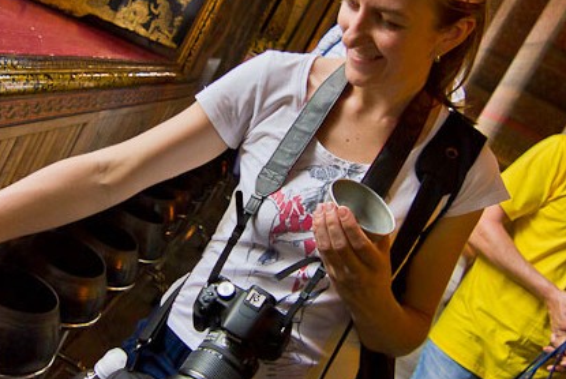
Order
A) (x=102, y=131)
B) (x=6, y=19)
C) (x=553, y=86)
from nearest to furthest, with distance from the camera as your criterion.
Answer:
(x=6, y=19) < (x=102, y=131) < (x=553, y=86)

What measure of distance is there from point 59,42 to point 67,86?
0.29 metres

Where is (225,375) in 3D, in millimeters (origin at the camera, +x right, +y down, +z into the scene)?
(-93, 294, 1080)

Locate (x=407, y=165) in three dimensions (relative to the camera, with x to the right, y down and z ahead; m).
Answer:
(0.22, -0.04, 1.30)

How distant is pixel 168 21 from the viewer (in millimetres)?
3229

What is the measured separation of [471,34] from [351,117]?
280 mm

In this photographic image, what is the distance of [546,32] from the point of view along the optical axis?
32.2 feet

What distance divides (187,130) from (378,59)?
366mm

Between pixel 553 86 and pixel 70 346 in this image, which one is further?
pixel 553 86

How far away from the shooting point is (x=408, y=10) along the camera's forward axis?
119 centimetres

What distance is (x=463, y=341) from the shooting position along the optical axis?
2671mm

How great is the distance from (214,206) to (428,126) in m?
3.60

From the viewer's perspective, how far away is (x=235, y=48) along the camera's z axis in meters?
4.17

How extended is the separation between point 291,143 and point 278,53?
22 centimetres

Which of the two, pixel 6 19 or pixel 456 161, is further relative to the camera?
pixel 6 19

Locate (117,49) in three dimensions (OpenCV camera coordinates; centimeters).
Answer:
(-69, -59, 278)

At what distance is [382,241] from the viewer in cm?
115

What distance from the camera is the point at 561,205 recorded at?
2.60 m

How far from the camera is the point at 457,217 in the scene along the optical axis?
135cm

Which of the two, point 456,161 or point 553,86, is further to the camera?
point 553,86

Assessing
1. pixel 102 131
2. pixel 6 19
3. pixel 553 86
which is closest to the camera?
pixel 6 19

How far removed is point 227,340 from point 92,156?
40 cm

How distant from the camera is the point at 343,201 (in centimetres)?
114
